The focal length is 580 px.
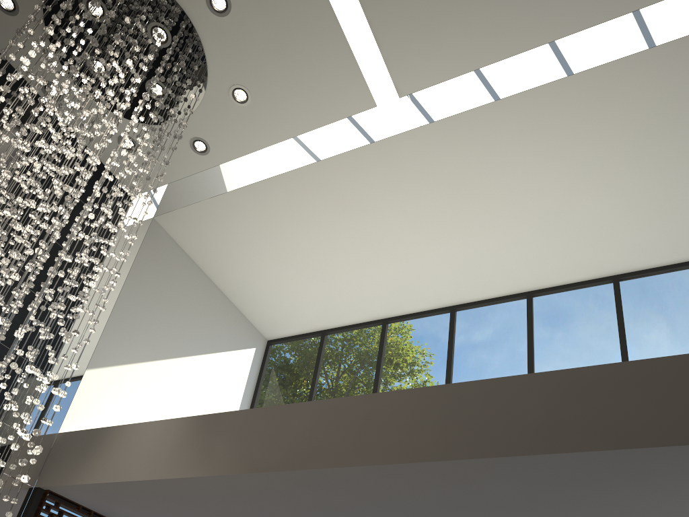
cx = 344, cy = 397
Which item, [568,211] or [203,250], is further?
[203,250]

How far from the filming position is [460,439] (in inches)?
126

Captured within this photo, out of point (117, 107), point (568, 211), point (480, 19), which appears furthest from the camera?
point (568, 211)

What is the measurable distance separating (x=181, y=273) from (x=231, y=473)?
11.6 feet

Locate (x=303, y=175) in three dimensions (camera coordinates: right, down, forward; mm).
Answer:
(-387, -2116, 5518)

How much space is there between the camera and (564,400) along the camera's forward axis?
3.03 metres

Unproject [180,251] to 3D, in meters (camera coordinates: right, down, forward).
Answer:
(-1.87, -1.67, 6.62)

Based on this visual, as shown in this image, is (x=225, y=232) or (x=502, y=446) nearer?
(x=502, y=446)

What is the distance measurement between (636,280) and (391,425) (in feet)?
12.8

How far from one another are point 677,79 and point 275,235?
381 cm

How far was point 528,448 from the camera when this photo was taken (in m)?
2.98

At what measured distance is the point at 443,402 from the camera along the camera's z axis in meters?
3.37

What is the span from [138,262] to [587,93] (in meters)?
4.40

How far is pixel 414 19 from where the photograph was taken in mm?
4194

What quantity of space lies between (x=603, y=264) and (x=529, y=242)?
829mm

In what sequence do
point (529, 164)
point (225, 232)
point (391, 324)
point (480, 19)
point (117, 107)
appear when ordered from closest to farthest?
point (480, 19) → point (117, 107) → point (529, 164) → point (225, 232) → point (391, 324)

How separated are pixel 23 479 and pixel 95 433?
1661 millimetres

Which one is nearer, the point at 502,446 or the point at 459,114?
the point at 502,446

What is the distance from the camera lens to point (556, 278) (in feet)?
20.3

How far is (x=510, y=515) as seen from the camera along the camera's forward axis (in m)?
3.72

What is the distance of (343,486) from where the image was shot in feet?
12.2

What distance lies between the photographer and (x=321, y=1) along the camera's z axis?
4179 mm

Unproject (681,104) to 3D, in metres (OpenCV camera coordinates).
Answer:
(2.58, -2.24, 4.43)
